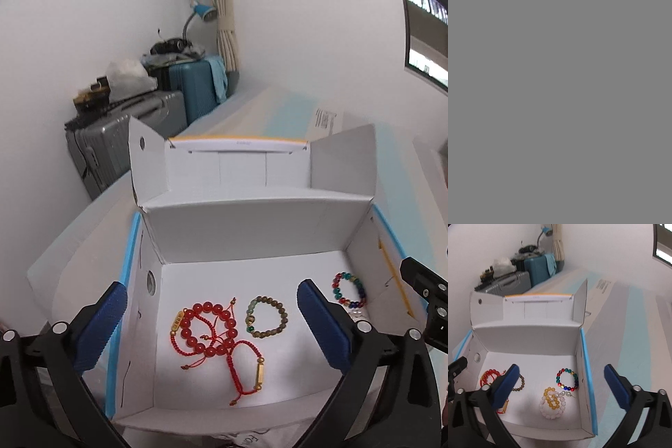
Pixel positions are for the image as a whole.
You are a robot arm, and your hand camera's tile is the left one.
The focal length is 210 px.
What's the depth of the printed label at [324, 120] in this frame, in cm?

About 80.7 cm.

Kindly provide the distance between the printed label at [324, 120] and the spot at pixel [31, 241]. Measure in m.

1.337 m or so.

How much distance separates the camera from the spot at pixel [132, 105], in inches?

It's about 24.2 in away.

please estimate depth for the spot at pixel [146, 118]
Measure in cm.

That's 62.5 cm.

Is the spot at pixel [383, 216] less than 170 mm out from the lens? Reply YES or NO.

NO.

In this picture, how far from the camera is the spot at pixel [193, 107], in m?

Its depth is about 0.827 m.

